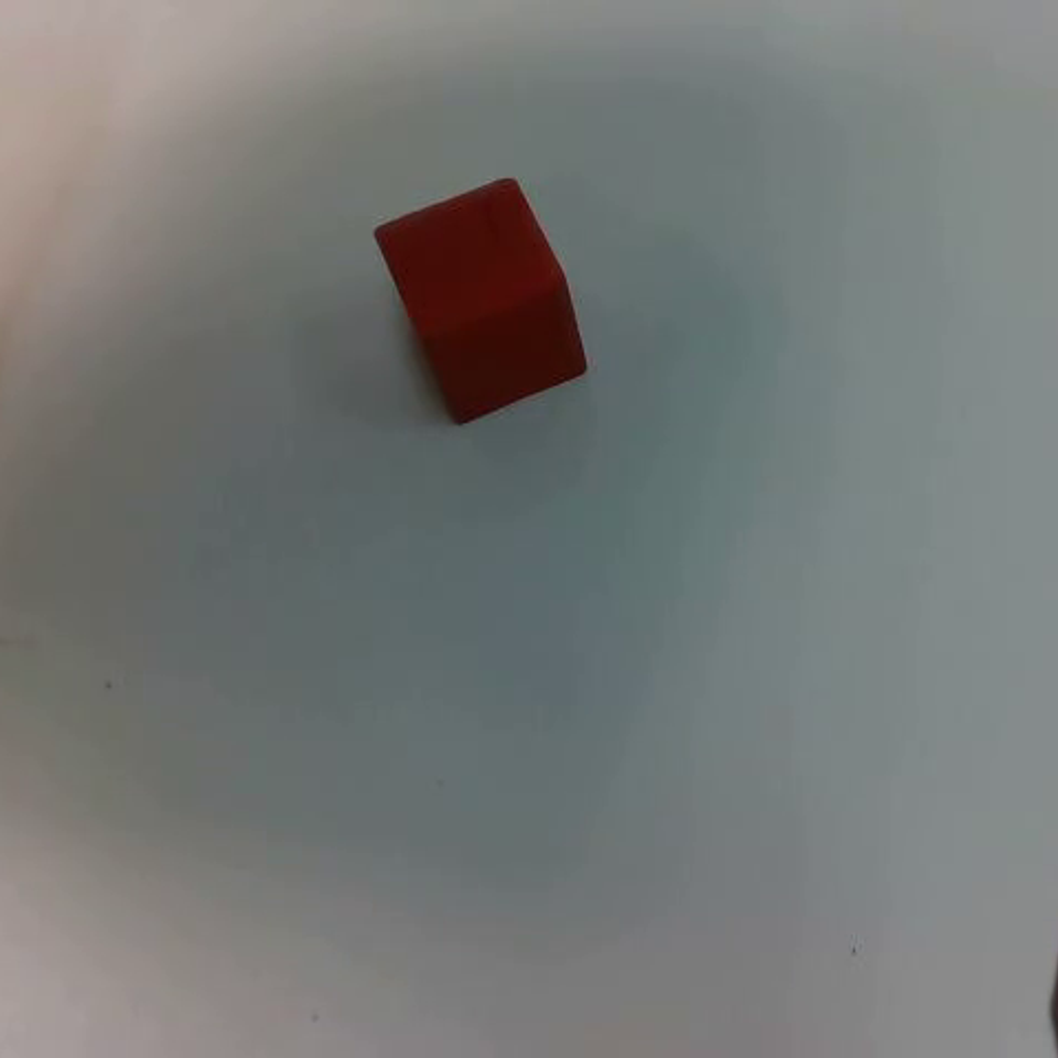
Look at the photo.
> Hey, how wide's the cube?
49 millimeters
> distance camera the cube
417 millimeters
